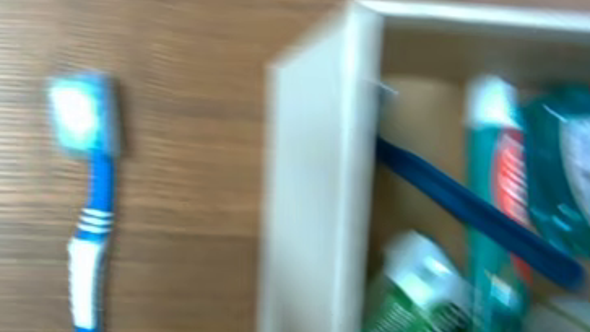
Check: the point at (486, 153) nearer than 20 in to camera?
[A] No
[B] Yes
B
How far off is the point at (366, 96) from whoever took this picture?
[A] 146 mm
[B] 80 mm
A
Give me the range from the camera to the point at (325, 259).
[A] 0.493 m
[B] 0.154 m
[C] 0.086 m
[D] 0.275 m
B
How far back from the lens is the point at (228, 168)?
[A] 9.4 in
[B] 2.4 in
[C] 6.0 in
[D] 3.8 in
A
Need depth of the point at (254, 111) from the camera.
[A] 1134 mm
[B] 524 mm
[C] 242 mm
C
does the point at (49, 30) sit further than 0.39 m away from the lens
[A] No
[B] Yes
A
